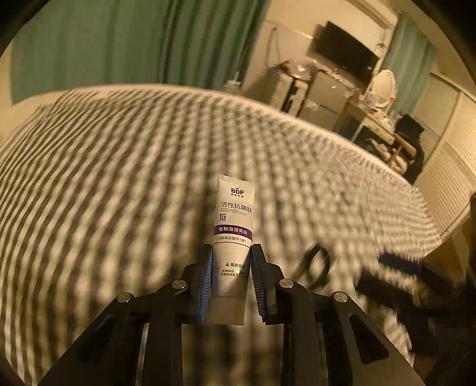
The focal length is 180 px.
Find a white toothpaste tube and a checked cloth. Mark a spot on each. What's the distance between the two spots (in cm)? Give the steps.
White toothpaste tube: pixel (235, 217), depth ≈ 12.7 cm
Checked cloth: pixel (119, 178), depth ≈ 15.2 cm
Offset in the image plane ≈ 11.5 cm
Depth offset = 15.2 - 12.7 = 2.5 cm
Total distance = √(offset in the image plane² + depth offset²) = √(11.5² + 2.5²) = 11.8 cm
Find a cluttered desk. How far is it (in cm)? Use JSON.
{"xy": [378, 119], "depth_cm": 127.5}
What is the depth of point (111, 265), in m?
0.105
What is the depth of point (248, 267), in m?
0.115
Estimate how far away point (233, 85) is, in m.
1.161
